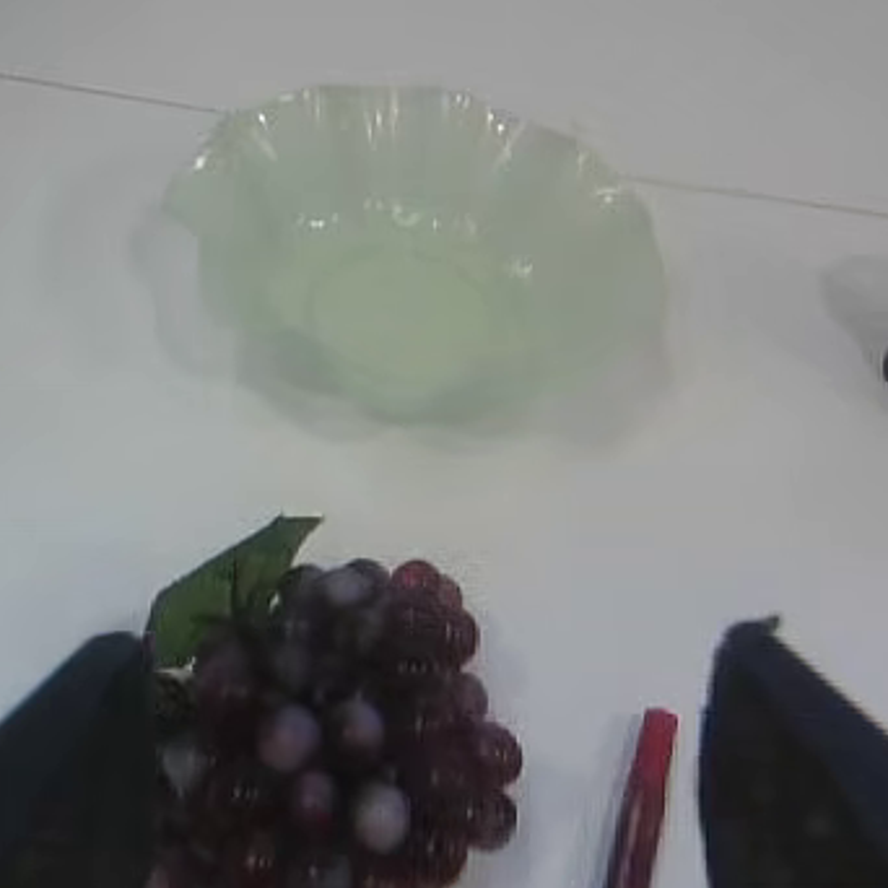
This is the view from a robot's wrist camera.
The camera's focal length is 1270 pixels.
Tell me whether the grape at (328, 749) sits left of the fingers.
yes
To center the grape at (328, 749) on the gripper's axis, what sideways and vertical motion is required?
left: 1.0 in, then down: 6.1 in
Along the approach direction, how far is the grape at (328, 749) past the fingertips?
7.9 in
